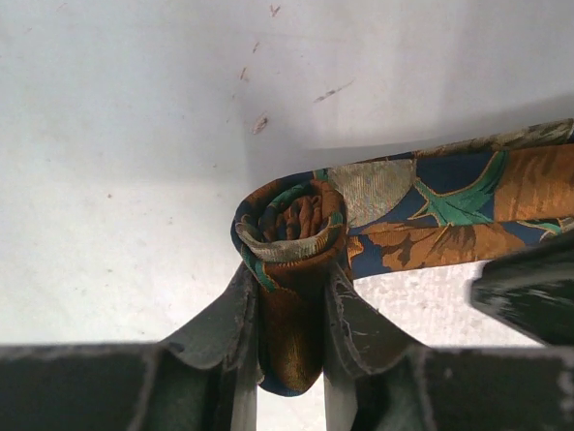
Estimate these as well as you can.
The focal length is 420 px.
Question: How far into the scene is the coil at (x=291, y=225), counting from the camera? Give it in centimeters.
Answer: 14.0 cm

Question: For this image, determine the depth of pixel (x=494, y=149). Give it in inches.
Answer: 6.8 in

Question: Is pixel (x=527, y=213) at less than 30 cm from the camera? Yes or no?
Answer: yes

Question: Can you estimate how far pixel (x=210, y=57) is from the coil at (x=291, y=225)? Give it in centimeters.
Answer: 7.9 cm

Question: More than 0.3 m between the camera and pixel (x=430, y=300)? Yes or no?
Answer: no

